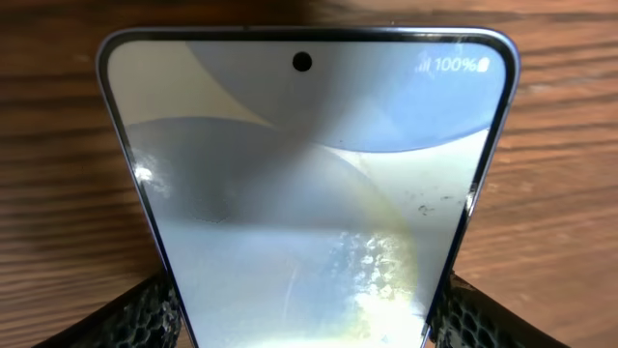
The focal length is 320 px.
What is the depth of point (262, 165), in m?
0.065
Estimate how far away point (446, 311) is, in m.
0.086
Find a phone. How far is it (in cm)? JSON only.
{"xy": [307, 135], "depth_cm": 6.1}
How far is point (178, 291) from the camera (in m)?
0.088
